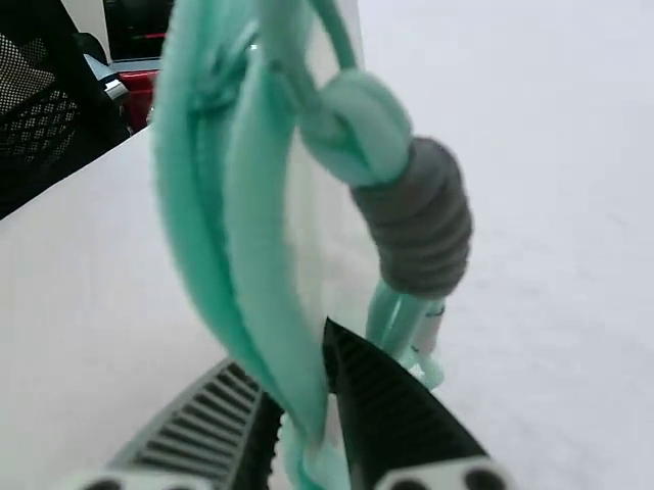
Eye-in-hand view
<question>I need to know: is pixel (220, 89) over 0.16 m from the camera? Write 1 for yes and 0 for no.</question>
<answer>0</answer>
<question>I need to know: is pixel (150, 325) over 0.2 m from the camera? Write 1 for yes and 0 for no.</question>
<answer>1</answer>
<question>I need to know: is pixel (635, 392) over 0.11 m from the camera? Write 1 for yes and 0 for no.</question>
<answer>1</answer>
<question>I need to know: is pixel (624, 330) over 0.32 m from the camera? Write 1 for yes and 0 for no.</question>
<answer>0</answer>
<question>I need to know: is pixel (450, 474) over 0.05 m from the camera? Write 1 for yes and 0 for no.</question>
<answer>1</answer>
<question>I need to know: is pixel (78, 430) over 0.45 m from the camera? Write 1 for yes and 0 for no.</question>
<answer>0</answer>
